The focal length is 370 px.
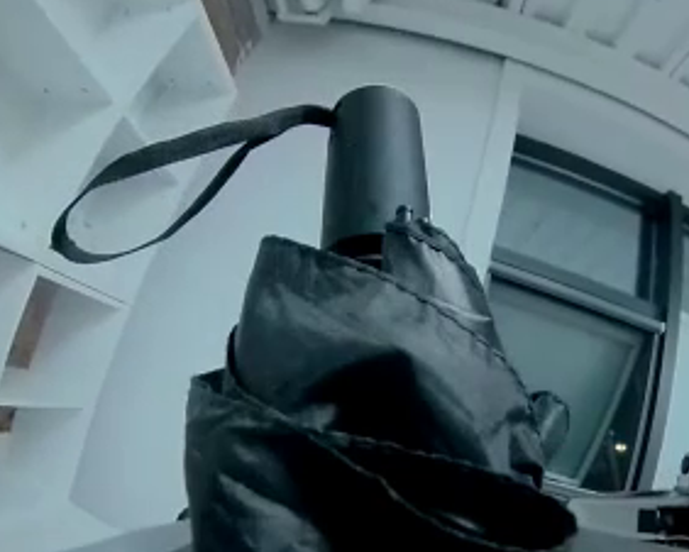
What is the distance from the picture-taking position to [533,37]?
1.355m

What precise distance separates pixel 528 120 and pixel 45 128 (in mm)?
1794

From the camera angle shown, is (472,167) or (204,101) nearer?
(204,101)

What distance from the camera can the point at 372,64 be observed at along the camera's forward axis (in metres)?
1.481

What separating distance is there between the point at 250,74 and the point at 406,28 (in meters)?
0.692

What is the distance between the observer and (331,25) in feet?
5.203

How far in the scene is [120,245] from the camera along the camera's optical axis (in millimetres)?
838

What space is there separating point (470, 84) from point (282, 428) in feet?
5.507

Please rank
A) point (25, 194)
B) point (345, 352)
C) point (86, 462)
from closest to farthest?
point (345, 352) → point (25, 194) → point (86, 462)

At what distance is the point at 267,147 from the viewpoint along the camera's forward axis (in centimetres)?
134.4

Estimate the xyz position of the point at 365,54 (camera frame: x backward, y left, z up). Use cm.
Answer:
(-150.4, -8.3, 95.8)

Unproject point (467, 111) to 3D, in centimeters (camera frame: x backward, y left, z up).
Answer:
(-137.9, -47.7, 66.1)

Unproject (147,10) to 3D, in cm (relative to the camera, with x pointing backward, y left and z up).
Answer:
(-72.7, 45.2, 62.7)

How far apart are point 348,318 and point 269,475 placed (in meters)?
0.045

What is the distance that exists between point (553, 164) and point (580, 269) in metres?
0.539

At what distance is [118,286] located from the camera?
77.1 cm

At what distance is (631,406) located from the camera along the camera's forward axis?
1.278 meters

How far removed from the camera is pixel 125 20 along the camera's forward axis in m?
0.723

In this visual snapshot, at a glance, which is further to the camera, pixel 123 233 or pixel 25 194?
pixel 123 233

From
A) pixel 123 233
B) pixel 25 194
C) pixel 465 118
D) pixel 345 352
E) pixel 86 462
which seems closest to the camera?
pixel 345 352

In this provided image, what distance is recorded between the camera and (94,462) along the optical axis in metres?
0.983

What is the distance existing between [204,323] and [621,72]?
1957 mm

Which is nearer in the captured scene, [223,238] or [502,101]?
[223,238]
